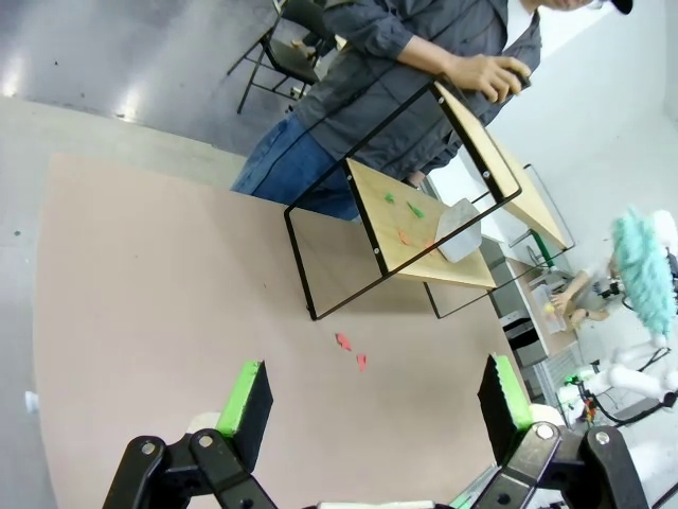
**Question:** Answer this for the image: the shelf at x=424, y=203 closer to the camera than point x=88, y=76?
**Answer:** Yep

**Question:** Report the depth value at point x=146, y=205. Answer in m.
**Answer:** 0.495 meters

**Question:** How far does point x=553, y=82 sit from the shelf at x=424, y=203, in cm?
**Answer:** 207.8 centimeters

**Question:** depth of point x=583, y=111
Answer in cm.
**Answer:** 219.2 centimeters

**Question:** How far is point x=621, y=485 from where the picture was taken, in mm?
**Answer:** 68 millimeters

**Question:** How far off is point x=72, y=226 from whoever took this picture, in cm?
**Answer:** 39.6 centimeters

